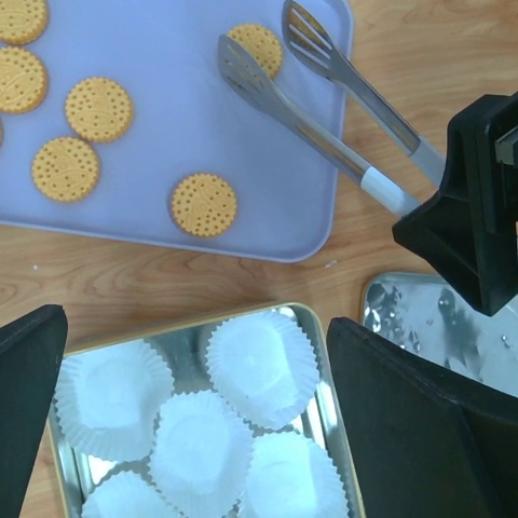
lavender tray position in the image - (163,44)
